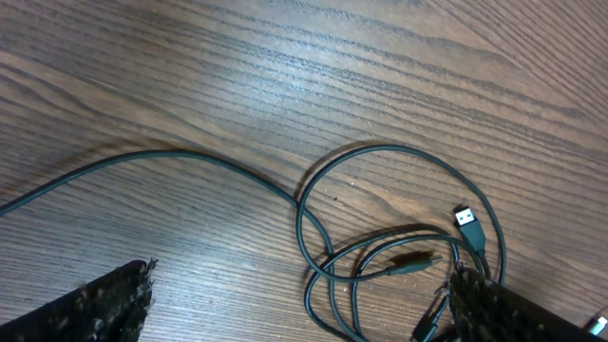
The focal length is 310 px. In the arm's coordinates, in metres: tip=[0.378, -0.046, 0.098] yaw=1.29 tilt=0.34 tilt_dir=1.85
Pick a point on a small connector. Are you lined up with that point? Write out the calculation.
Small connector: at (467, 222)
Where the gripper would land: (255, 181)
Offset right in the image ≈ 0.169 m
Offset up in the image ≈ -0.047 m
Image right, in the arm's axes = (cos(yaw), sin(yaw)) = (cos(1.29), sin(1.29)) = (0.277, 0.961)
Image up, in the arm's axes = (-sin(yaw), cos(yaw)) = (-0.961, 0.277)
Move = offset right * image right + offset up * image up = 0.169 * (0.277, 0.961) + (-0.047) * (-0.961, 0.277) = (0.092, 0.149) m
Goal = tip + move = (0.378, -0.046) + (0.092, 0.149) = (0.470, 0.103) m
Length of the move = sqrt(0.092^2 + 0.149^2) = 0.175 m
Lined up (within 0.02 m)? 0.175 >= 0.02, so no
